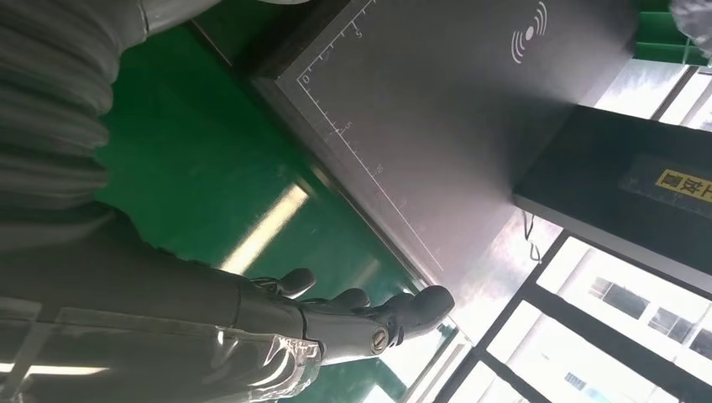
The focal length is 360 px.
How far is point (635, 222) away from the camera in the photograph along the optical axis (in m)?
0.294

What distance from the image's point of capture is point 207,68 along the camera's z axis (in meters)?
0.180

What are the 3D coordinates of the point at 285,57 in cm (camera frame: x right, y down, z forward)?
(-3.1, -6.8, 16.4)

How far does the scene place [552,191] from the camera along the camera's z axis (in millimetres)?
333

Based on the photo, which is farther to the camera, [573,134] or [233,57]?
[573,134]

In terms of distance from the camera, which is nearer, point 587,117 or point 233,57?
point 233,57

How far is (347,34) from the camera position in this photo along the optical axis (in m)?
0.176

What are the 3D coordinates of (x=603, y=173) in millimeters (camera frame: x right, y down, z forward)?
(221, -29, 319)

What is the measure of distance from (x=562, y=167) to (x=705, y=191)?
0.101 meters

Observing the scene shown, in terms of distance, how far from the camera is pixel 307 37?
16.6 cm

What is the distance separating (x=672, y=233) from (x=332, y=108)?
285mm

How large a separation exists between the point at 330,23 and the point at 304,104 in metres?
0.039

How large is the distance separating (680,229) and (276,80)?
319 mm

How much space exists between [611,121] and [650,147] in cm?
4.1

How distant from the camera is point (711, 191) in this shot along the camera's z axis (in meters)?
0.280

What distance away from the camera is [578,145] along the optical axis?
33.9 cm

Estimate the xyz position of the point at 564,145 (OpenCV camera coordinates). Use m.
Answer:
(0.201, -0.058, 0.344)

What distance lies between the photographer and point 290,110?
176mm

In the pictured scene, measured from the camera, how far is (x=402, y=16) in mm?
192
